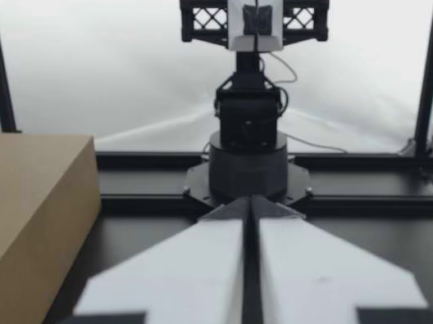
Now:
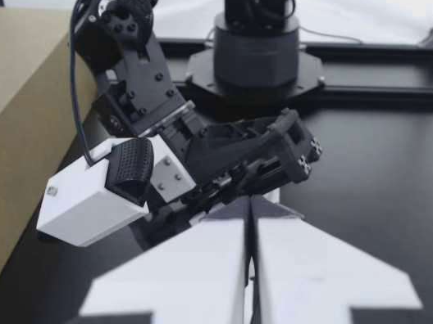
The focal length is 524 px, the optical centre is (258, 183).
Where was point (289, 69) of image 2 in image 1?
[279, 182]
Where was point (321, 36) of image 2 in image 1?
[308, 146]
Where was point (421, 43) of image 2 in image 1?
[401, 152]
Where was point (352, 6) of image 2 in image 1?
[336, 117]
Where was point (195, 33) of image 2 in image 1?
[192, 147]
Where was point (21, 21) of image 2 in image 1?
[35, 148]
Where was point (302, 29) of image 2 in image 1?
[289, 137]
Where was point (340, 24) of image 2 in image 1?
[326, 134]
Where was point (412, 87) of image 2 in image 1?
[395, 195]
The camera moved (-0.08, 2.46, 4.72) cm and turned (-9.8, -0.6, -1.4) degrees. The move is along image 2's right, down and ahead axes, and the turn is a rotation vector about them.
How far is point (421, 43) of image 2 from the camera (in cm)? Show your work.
Same point in image 1: (401, 152)
Lens distortion: small
With the camera's turn undone = (401, 152) rotated by (9.8, 0.6, 1.4) degrees = (412, 64)
Parallax in y = 64 - 43 = 21 px
Pixels from centre = 64 - 183 = -119 px
Depth = (focal length · move down - pixels from centre · move ahead) / parallax = (524 · 2.46 - (-119) · 4.72) / 21 = (1289.04 - (-561.68)) / 21 = 1850.72 / 21 = 88.1 cm
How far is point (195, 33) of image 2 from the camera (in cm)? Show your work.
Same point in image 1: (192, 147)
Lens distortion: small
With the camera's turn undone = (192, 147) rotated by (9.8, 0.6, 1.4) degrees = (198, 53)
Parallax in y = 53 - 33 = 20 px
Pixels from centre = 53 - 183 = -130 px
Depth = (focal length · move down - pixels from centre · move ahead) / parallax = (524 · 2.46 - (-130) · 4.72) / 20 = (1289.04 - (-613.6)) / 20 = 1902.64 / 20 = 95.1 cm
